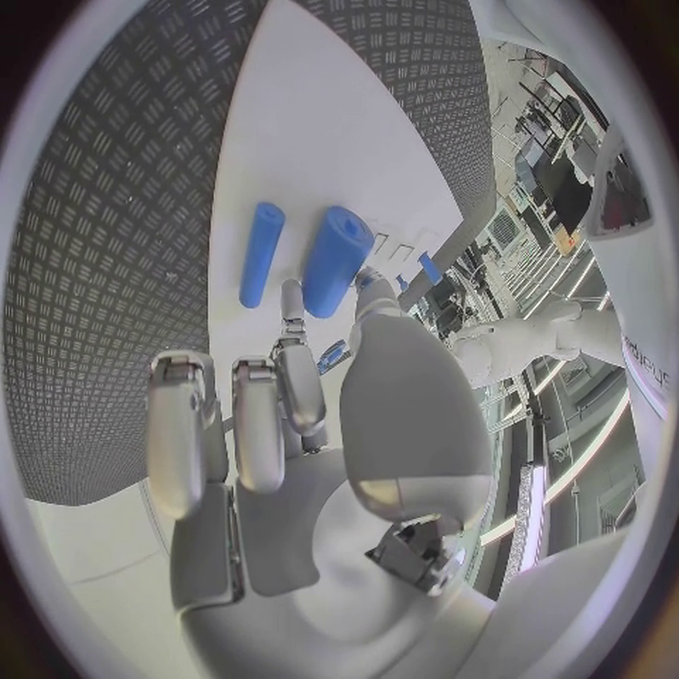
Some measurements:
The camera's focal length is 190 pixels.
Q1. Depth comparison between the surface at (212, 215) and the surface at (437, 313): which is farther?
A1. the surface at (437, 313)

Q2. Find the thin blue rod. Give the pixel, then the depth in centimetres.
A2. (262, 251), 8.5 centimeters

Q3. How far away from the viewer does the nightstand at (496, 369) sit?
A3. This photo doesn't show any nightstand.

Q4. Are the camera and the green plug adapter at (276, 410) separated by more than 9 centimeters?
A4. I can't spot any green plug adapter.

